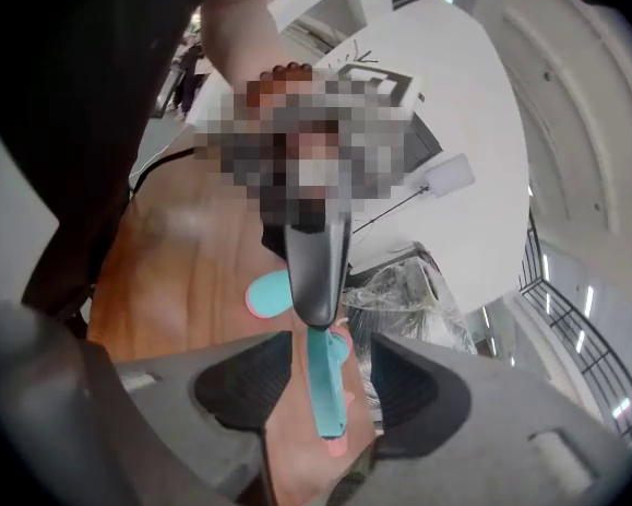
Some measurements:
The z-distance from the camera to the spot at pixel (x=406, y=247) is 139.7 cm.
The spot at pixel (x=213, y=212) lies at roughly 34.5 cm from the camera.
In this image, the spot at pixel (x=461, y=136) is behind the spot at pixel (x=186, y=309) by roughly 73.4 cm.
